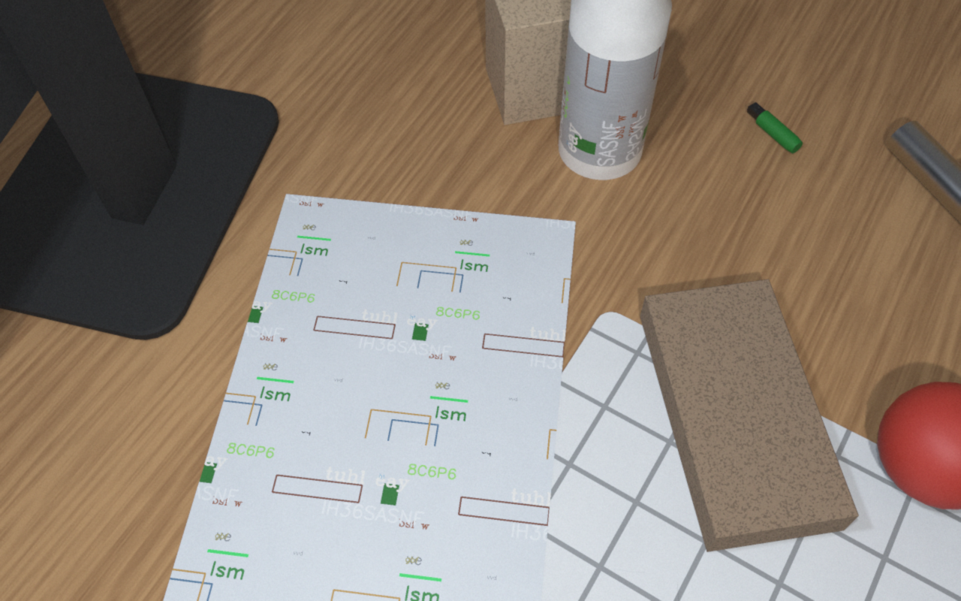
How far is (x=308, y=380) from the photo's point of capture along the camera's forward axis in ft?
1.941

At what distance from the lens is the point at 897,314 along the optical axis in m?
0.615

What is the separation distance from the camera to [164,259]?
0.633m

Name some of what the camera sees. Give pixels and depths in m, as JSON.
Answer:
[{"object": "box", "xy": [527, 56], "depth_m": 0.652}]

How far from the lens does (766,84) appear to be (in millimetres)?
727

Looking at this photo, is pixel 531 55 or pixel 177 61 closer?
pixel 531 55

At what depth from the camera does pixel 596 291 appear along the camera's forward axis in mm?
627

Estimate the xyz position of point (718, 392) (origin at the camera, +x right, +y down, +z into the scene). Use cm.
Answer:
(14.3, 5.5, 55.4)

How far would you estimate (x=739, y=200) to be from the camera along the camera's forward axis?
0.667m

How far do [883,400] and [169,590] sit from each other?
444mm

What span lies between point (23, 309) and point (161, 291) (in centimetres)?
9.1

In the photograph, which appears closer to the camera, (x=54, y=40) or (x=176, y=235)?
(x=54, y=40)

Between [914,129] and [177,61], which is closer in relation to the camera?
[914,129]

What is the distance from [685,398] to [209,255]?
1.089 ft

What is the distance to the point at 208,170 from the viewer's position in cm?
67.4

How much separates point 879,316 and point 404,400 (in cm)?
31.8

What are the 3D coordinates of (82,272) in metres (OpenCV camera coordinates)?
(-0.269, -0.019, 0.628)

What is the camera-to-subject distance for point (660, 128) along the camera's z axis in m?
0.704
